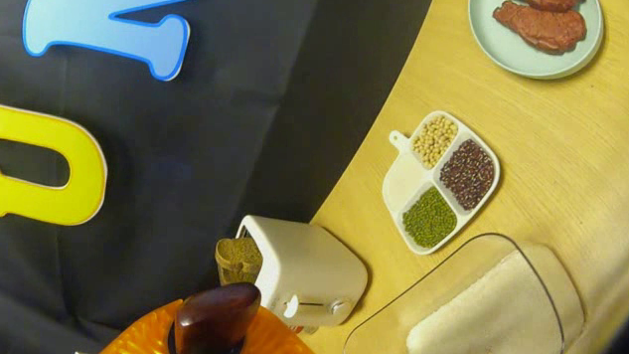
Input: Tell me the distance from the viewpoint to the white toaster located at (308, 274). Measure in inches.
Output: That's 15.7 inches.
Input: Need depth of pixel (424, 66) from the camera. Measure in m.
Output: The depth is 0.454 metres.
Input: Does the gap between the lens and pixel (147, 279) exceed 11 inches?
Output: yes
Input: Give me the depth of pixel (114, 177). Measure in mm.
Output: Roughly 495 millimetres.
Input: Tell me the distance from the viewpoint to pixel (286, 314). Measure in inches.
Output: Pixel (286, 314) sits about 15.7 inches away.
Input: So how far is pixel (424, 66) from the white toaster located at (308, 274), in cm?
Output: approx 38.1 centimetres
